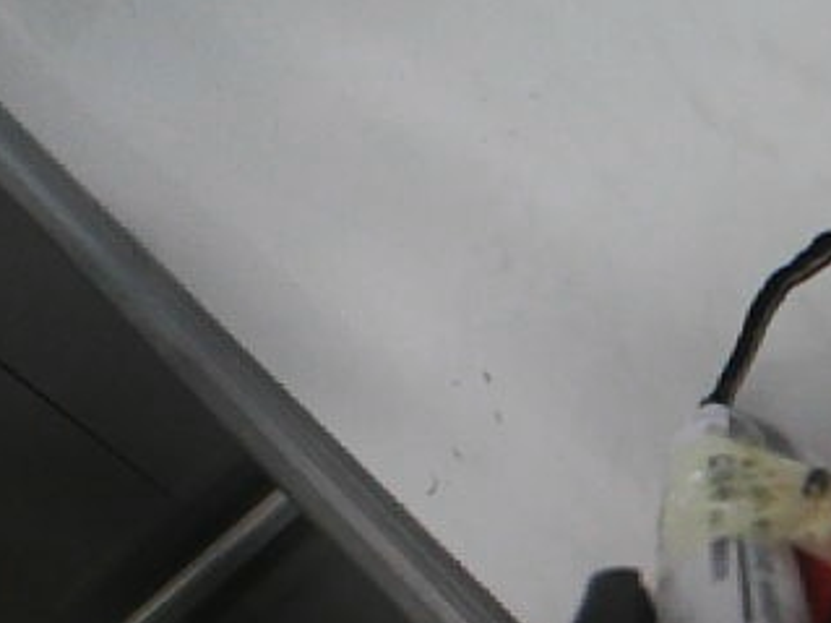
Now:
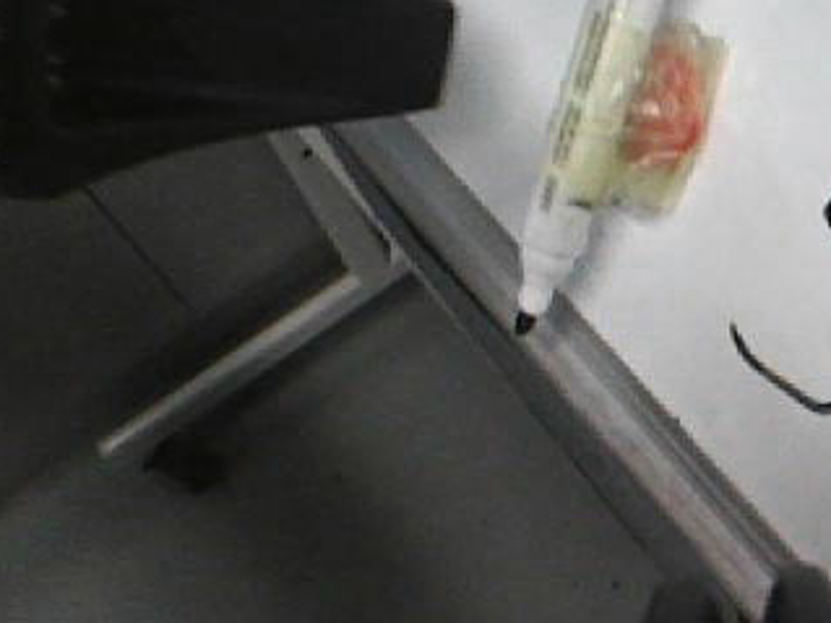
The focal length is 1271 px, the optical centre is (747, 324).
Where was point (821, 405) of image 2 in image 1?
out of view
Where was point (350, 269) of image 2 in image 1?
hidden
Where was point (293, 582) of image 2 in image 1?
out of view
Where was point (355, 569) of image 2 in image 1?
out of view
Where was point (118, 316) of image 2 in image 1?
[96, 516]
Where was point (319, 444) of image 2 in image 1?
[324, 617]
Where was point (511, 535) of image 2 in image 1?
out of view
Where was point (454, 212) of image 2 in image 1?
[297, 443]
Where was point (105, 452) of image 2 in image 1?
out of view
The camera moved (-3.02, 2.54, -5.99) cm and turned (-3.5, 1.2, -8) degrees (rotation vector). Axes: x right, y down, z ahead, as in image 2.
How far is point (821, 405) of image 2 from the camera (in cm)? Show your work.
Match in image 1: out of view, so can't triangulate
Depth ≈ 28.6 cm
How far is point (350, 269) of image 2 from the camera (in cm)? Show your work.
Match in image 1: hidden, so can't triangulate
Depth ≈ 131.9 cm
